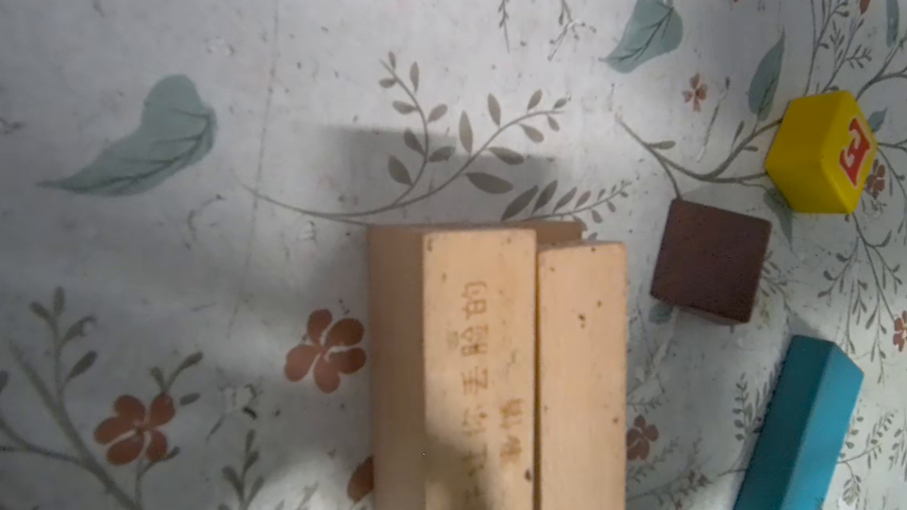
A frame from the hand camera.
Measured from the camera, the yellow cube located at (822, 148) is 17.5 cm away.
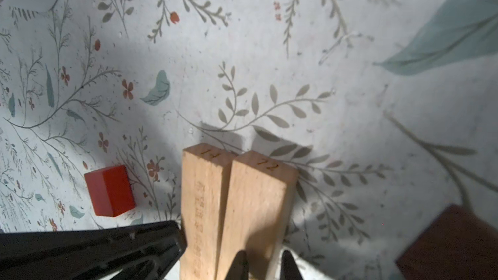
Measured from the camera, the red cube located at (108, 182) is 14.8 cm away.
